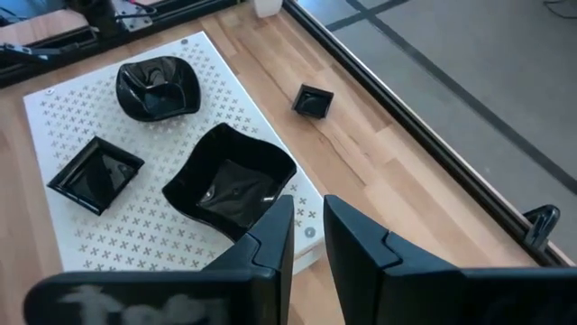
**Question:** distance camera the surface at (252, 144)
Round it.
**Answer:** roughly 27 cm

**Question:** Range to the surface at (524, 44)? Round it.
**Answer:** roughly 188 cm

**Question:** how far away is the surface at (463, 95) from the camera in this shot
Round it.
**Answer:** roughly 167 cm

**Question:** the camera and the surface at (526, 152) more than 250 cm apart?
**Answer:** nope

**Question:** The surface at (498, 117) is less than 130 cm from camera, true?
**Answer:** nope

